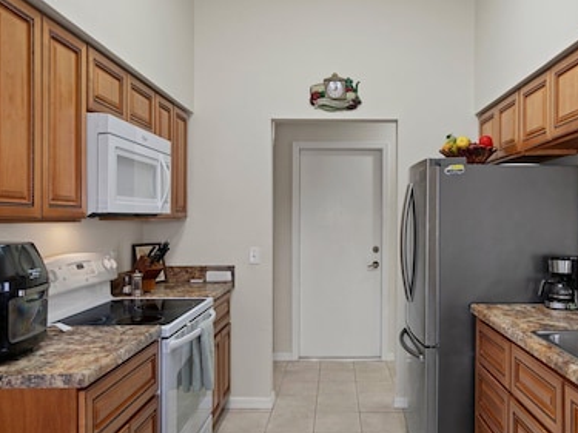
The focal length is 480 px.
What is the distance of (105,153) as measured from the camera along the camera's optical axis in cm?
216

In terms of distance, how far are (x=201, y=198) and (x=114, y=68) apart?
4.17 feet

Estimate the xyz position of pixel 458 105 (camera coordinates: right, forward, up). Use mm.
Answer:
(1234, 3376, 801)

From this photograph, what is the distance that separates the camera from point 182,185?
3.42 metres

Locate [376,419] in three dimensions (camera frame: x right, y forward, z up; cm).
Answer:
(60, 316, -138)

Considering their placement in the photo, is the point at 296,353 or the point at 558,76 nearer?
the point at 558,76

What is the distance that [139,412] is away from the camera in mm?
1886

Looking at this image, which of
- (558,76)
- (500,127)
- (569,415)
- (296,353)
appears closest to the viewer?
(569,415)

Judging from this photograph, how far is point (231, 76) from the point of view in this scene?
3.55 m

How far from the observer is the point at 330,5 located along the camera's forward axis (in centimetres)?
346

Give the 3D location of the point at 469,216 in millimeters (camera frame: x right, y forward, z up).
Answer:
(949, 2424, -1)

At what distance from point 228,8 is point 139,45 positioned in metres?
1.13

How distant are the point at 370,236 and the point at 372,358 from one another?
1.16 m

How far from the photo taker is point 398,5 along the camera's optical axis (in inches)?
134

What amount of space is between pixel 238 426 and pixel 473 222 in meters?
2.01

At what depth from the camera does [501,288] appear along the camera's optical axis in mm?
2417

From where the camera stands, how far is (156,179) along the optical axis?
8.90 feet

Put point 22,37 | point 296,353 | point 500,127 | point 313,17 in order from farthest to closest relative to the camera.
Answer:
1. point 296,353
2. point 313,17
3. point 500,127
4. point 22,37

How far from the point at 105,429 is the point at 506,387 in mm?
1566

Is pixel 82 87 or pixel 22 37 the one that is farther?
pixel 82 87

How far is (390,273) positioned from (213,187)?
6.10 feet

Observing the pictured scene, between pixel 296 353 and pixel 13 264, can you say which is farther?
pixel 296 353

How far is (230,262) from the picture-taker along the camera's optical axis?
139 inches
